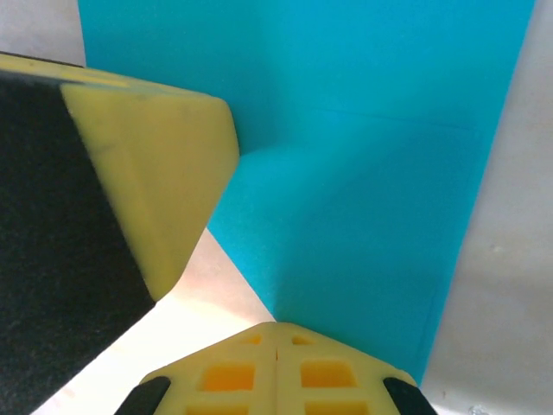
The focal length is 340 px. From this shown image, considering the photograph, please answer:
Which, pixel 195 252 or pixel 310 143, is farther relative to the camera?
pixel 195 252

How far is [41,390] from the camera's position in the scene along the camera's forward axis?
41 mm

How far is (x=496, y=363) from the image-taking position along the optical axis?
0.074 m

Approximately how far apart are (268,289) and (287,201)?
0.092 feet

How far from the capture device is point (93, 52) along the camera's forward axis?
0.091m

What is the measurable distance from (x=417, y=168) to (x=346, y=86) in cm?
2.1

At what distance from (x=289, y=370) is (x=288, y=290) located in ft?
0.093

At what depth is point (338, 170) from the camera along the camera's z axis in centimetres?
7.3

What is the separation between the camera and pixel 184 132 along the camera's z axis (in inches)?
2.27

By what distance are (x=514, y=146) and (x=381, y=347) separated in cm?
5.5

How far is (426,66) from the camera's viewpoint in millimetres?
59

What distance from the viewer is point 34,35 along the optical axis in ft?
0.322

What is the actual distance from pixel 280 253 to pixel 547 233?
0.056 metres

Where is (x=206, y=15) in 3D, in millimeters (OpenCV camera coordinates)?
(-15, -43, 74)

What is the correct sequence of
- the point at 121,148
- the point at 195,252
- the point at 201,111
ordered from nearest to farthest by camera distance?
the point at 121,148
the point at 201,111
the point at 195,252

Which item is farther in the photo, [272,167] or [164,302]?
[164,302]

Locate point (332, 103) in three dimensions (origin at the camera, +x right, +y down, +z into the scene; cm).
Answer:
(1.1, -2.2, 6.9)

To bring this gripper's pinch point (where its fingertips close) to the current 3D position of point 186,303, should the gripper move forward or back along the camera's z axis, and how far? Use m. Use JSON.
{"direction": "forward", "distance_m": 0.022}

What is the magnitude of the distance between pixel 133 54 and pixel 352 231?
70 mm

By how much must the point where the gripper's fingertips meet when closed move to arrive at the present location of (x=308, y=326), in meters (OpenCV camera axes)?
(0.008, -0.004, 0.000)

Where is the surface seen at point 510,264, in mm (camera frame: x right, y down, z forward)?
(45, 10, 65)

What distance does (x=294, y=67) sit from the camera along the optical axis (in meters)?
0.069

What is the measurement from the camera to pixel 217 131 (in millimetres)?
71

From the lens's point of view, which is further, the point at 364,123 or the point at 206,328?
the point at 206,328

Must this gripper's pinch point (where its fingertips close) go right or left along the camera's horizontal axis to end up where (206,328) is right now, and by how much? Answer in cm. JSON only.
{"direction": "left", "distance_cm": 2.4}

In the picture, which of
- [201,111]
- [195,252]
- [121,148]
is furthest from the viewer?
[195,252]

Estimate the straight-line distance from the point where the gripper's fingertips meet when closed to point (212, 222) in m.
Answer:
0.037
